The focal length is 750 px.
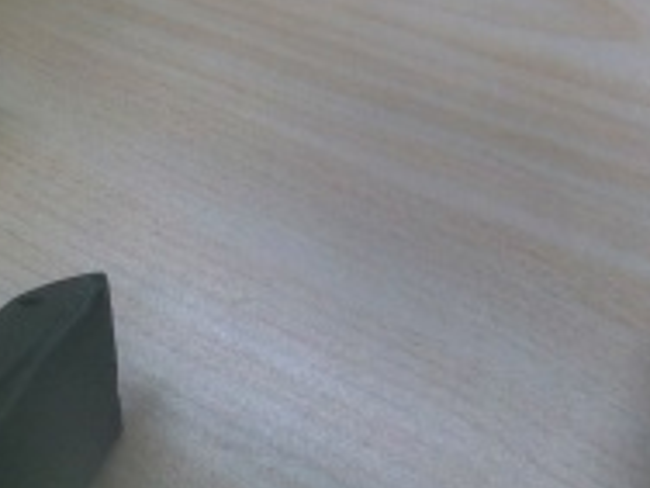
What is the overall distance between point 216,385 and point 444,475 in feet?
0.110

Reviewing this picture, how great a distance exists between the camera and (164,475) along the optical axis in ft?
0.326

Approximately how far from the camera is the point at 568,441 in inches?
3.93

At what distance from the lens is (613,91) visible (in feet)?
0.429

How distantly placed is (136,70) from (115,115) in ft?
0.034

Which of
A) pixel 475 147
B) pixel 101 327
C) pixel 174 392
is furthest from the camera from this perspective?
pixel 475 147

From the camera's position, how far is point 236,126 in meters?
0.129

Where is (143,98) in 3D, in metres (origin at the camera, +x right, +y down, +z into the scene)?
(-0.031, -0.025, 0.132)

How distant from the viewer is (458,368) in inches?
4.16

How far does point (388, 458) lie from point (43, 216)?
0.217 feet

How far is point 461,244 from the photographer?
0.116 metres

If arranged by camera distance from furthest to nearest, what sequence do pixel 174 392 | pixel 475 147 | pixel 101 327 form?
pixel 475 147, pixel 174 392, pixel 101 327

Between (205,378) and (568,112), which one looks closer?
(205,378)

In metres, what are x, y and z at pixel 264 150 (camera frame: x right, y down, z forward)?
(-0.010, -0.015, 0.126)

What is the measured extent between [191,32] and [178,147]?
0.086ft

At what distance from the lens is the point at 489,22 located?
14.0 cm

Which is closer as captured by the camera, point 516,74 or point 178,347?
point 178,347

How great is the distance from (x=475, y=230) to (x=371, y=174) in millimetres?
19

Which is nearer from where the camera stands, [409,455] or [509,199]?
[409,455]

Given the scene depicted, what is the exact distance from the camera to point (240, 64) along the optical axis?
13.6cm

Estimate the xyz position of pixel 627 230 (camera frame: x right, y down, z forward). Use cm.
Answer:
(4.7, -0.2, 11.6)

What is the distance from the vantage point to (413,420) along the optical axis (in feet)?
0.335
